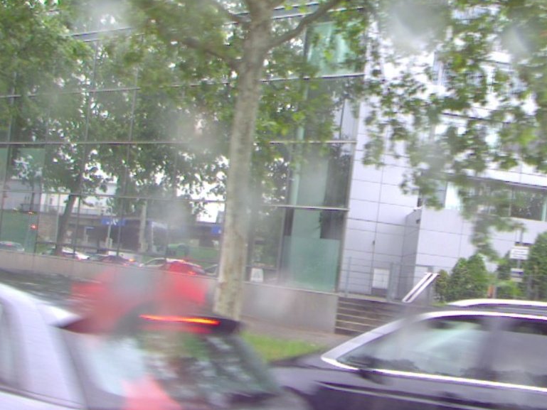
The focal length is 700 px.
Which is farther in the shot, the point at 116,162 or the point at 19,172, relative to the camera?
the point at 19,172

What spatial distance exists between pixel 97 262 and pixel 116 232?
4.70ft

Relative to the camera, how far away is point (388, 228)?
44.7 m

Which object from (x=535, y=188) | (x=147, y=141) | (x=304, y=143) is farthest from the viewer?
(x=535, y=188)

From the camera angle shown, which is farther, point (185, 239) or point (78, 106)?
point (78, 106)

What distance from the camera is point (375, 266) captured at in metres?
44.6

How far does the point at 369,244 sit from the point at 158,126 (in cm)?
1709

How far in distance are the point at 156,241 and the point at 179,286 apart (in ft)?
6.39

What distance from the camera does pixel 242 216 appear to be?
462 inches

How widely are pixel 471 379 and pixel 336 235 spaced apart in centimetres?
1837

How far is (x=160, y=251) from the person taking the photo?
2587cm

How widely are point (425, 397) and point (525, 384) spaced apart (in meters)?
0.71

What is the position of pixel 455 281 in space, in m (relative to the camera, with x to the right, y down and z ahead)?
(8.92, 3.52, 33.49)

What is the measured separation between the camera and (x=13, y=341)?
2.75 meters

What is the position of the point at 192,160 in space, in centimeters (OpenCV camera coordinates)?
(-361, -186, 3325)

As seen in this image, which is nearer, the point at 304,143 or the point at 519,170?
the point at 519,170

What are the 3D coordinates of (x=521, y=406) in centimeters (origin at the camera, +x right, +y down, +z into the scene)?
(160, 125, 428)

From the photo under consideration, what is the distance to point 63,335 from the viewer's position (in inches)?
109

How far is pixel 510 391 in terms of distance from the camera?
436cm

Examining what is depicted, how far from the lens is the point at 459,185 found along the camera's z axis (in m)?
10.8

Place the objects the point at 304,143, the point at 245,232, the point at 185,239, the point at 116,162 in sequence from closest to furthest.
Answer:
1. the point at 245,232
2. the point at 304,143
3. the point at 185,239
4. the point at 116,162

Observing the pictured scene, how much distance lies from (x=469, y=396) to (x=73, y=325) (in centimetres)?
286

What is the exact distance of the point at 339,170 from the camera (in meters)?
23.5
